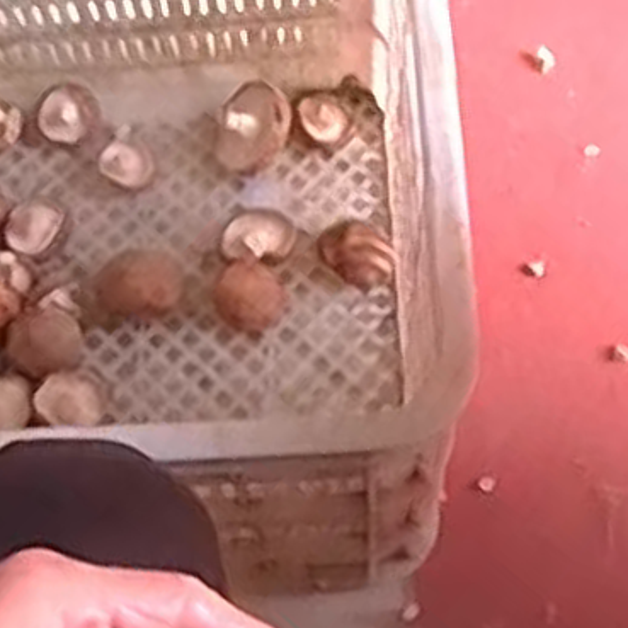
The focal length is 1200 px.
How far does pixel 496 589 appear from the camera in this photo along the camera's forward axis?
78.1cm

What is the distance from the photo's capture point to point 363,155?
913mm

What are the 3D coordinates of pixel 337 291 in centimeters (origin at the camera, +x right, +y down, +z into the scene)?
(1.7, -1.6, 86.9)

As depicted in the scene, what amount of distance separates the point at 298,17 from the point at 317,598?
0.403 meters

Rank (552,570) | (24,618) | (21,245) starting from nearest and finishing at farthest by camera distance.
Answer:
(24,618) < (552,570) < (21,245)

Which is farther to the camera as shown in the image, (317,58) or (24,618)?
(317,58)

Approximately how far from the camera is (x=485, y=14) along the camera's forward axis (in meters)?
0.951

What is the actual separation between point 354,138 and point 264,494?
1.230 ft

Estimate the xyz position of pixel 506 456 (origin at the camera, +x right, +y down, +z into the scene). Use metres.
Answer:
(0.131, 0.097, 0.822)

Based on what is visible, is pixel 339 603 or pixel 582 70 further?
pixel 582 70

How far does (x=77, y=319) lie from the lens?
0.847 m

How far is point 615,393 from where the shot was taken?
83.5cm

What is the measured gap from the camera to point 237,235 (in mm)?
863

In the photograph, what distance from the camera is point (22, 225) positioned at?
34.46 inches

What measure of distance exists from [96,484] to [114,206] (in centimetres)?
46.0

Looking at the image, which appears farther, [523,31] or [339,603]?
[523,31]

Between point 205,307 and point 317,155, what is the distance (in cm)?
14.8

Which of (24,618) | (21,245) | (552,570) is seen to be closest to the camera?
(24,618)

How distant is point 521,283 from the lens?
870 millimetres

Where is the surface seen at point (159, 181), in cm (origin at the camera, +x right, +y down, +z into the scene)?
(-11.7, -10.1, 90.5)

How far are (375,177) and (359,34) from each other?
0.108 meters

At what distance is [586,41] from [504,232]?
0.190 meters

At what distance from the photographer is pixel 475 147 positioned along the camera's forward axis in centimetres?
90.3
